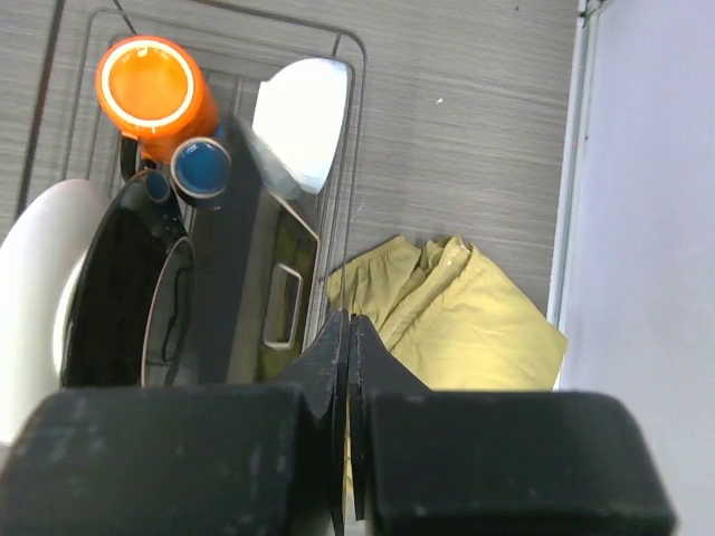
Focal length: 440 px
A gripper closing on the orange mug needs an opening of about 3 inches.
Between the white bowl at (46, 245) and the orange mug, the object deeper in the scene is the orange mug.
